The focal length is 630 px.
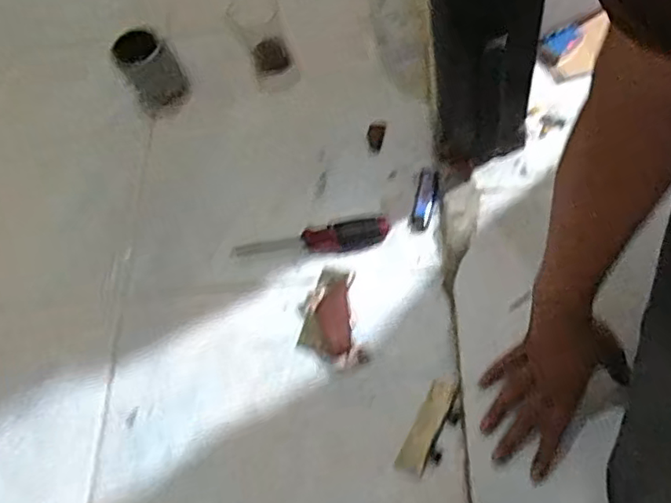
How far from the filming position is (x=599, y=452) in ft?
2.094

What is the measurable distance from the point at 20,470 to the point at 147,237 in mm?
273

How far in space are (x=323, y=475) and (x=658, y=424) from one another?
356mm

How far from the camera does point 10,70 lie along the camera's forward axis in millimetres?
1003

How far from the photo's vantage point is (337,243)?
2.555ft

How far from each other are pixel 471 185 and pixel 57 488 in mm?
555

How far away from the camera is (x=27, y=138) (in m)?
0.954

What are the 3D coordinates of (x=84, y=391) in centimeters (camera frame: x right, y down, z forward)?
(-27.0, 14.9, 78.5)

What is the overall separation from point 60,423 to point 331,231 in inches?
13.91

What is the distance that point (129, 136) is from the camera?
0.870 metres

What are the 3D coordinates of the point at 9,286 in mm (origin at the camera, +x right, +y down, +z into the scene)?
(-391, 36, 865)

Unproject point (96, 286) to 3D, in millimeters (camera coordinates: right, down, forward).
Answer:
(-284, 37, 842)

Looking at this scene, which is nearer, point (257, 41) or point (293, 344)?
point (293, 344)

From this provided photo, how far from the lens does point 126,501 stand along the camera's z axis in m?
0.738

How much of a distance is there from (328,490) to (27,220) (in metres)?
0.505

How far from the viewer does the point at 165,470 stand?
2.421 feet

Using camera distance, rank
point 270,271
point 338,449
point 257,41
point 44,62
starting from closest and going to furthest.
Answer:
point 338,449, point 270,271, point 257,41, point 44,62

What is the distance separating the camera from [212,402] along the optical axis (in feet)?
2.474

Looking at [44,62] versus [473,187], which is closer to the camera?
[473,187]

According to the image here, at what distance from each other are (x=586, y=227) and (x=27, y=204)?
70.7cm

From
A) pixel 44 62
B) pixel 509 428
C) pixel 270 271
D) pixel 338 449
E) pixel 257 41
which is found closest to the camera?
pixel 509 428

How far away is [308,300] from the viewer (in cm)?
76.9

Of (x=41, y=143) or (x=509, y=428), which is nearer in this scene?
(x=509, y=428)
